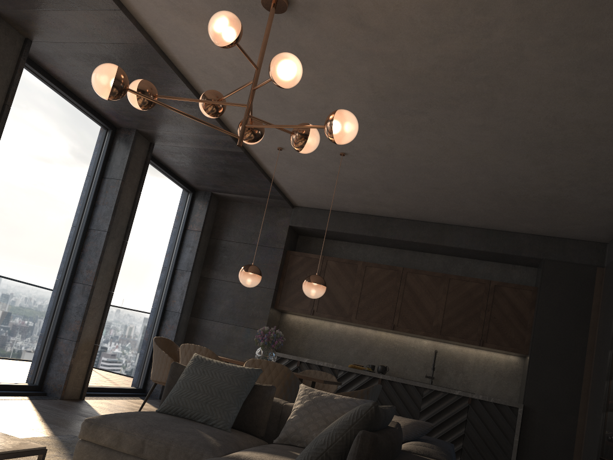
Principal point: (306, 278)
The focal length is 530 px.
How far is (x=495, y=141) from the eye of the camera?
4533 mm

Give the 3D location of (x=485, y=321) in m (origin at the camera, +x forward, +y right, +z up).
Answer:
(6.72, 2.28, -0.54)

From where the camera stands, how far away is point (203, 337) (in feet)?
24.9

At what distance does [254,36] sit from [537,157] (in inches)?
104

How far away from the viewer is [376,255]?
7.66m

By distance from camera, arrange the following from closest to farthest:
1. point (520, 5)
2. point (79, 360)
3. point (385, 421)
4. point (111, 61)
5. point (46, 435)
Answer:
point (385, 421), point (520, 5), point (46, 435), point (111, 61), point (79, 360)

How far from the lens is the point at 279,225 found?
25.1 ft

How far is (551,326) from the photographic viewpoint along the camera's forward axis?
636cm

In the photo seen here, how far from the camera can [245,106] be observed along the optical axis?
3.24 metres

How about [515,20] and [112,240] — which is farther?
[112,240]

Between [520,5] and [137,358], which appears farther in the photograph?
[137,358]

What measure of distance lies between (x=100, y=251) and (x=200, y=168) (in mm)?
1778

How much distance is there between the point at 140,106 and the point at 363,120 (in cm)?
206

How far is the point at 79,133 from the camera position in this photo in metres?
5.49

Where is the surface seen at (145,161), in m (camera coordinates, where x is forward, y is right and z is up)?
(6.16, -1.87, 1.36)

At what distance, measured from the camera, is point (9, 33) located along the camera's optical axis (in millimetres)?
4257

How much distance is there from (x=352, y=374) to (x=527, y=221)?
2846 millimetres

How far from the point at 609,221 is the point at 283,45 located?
13.5ft

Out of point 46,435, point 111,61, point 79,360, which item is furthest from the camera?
point 79,360

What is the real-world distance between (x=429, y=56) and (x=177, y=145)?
11.3ft

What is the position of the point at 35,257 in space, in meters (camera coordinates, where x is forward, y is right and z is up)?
(5.20, -2.67, 0.20)

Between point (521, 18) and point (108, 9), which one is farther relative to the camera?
point (108, 9)

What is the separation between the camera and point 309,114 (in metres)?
4.77
